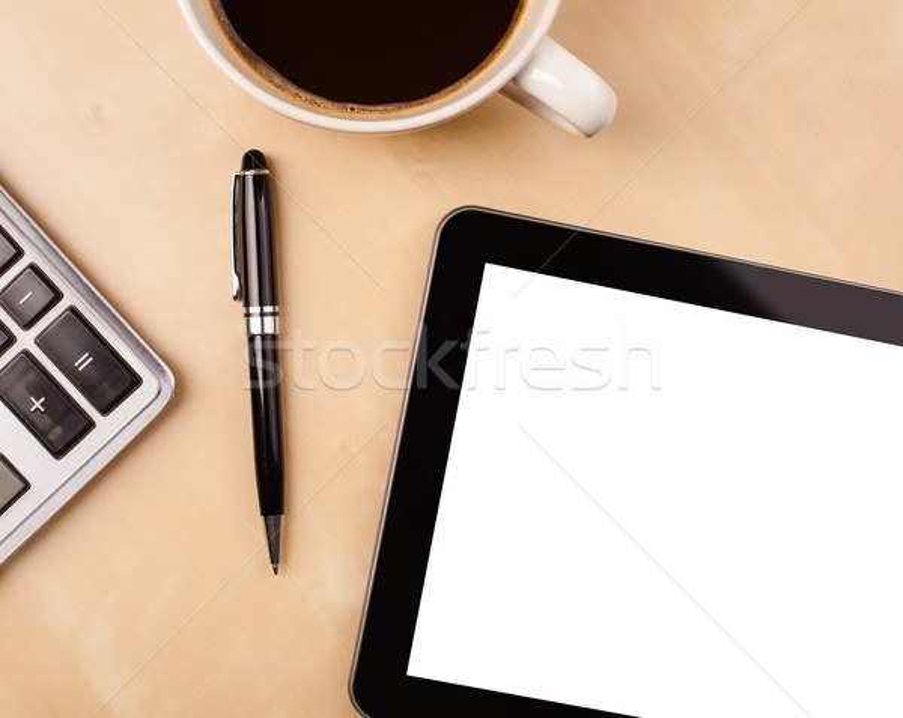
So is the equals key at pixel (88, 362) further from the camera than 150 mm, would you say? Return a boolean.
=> true
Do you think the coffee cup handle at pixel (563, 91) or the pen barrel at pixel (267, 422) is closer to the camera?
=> the coffee cup handle
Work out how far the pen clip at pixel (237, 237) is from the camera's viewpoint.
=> approx. 363 mm
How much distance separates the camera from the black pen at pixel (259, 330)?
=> approx. 363 mm
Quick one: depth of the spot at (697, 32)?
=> approx. 372 mm
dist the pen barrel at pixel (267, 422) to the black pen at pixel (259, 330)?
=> approx. 30 mm
